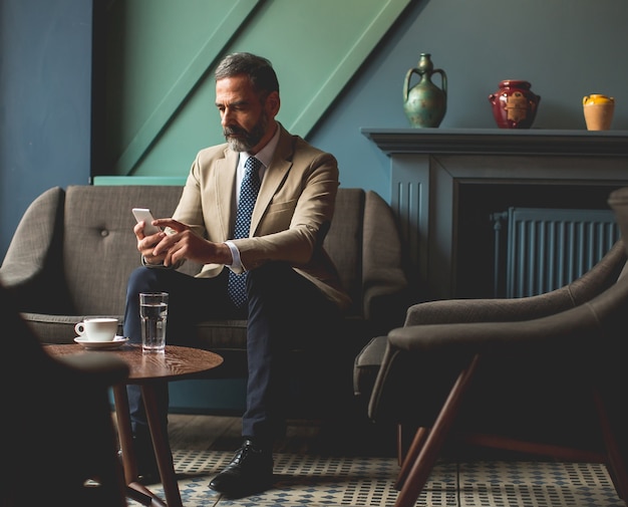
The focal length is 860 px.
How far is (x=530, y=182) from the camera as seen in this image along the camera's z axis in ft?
10.5

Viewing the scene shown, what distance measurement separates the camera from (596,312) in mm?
1609

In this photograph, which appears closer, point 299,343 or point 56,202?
point 299,343

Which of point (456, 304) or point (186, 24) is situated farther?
point (186, 24)

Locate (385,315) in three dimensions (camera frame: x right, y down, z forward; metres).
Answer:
(0.22, 0.19, 2.70)

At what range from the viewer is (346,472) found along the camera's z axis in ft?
8.32

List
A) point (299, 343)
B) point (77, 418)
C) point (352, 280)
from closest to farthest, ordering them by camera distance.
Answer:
point (77, 418)
point (299, 343)
point (352, 280)

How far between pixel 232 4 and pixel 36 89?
839mm

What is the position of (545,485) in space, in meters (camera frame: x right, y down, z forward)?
(0.65, 0.65, 2.43)

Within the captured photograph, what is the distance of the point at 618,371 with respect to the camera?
5.40 feet

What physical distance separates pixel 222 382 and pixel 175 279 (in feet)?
2.79

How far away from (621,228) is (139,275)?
143 centimetres

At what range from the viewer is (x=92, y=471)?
4.09 ft

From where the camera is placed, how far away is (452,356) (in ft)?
5.68

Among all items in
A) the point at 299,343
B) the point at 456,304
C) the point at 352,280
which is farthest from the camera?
the point at 352,280

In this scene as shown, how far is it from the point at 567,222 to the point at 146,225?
1.64 meters

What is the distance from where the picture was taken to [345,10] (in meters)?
3.38

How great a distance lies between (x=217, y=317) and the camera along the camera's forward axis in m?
2.71

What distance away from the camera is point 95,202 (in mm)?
3209

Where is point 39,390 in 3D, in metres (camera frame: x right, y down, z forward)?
(-0.37, 0.18, 1.15)

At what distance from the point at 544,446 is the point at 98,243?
6.48 feet

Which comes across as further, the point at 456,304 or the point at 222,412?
the point at 222,412

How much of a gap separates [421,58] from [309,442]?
4.72ft
